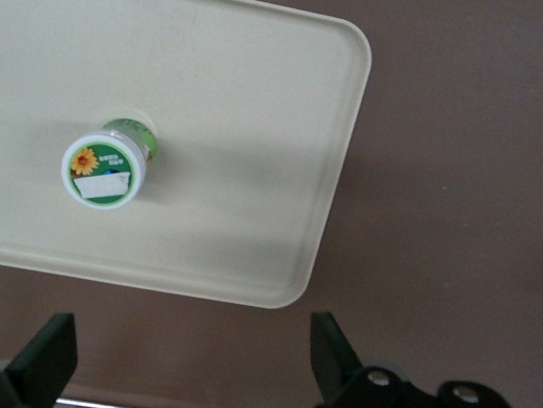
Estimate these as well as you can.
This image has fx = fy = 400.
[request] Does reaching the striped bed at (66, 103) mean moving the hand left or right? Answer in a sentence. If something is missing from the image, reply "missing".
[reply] missing
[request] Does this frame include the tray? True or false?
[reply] true
